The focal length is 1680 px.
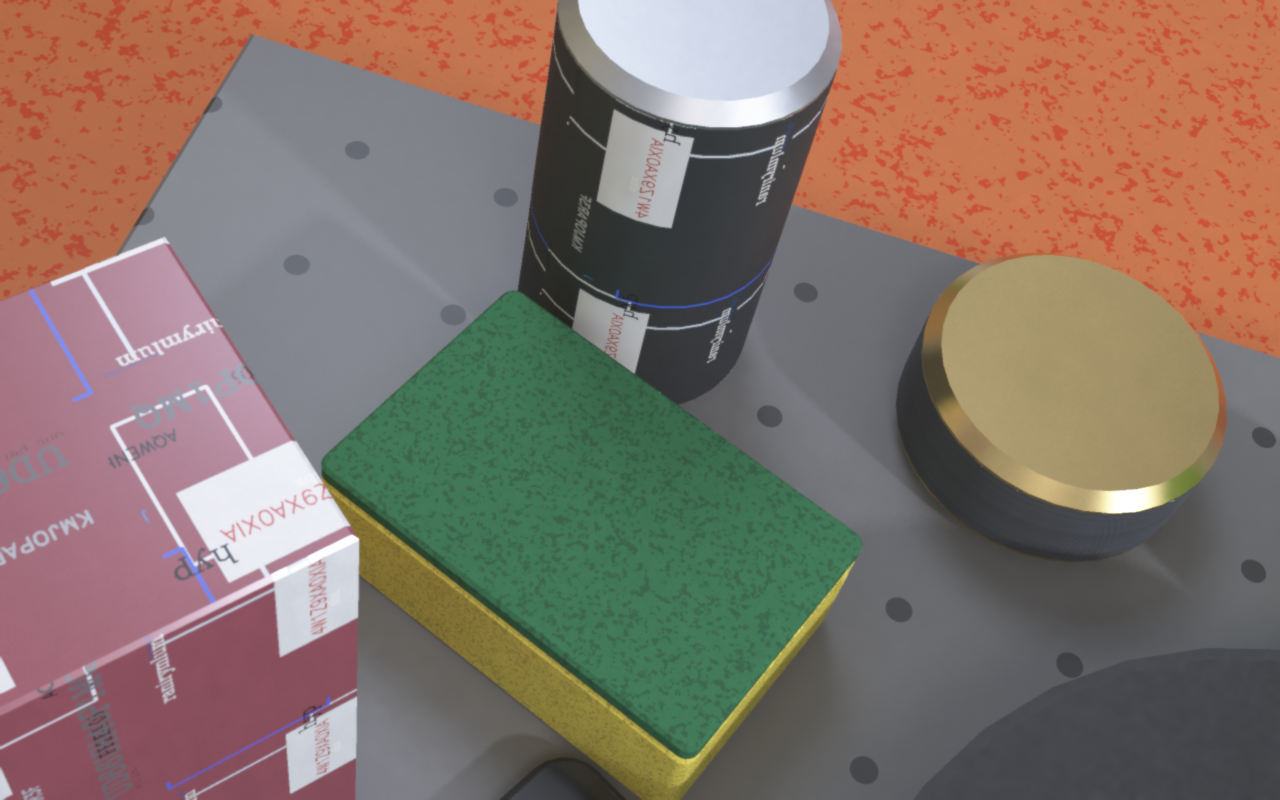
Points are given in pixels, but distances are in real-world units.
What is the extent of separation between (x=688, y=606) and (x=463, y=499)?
2.30 inches

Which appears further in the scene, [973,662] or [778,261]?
[778,261]

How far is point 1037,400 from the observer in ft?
1.46

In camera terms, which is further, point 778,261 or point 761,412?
point 778,261

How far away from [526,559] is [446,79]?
101.4cm

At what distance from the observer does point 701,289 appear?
418 mm

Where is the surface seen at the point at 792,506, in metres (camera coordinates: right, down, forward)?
(0.037, 0.026, 0.408)

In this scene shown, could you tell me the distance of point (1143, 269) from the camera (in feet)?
4.42

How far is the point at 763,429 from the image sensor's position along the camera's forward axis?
0.47 meters

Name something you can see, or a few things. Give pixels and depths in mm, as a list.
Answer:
- sponge (587, 543): 394 mm

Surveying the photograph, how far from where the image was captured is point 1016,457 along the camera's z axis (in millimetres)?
433

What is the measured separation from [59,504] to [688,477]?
7.32 inches

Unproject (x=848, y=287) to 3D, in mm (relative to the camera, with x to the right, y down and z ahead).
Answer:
(62, -34, 501)

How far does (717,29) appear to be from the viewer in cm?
37.9

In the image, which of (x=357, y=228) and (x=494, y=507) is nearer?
(x=494, y=507)

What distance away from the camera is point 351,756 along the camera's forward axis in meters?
0.33

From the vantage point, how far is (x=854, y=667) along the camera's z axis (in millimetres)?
432

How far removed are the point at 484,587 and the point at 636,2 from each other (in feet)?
0.45
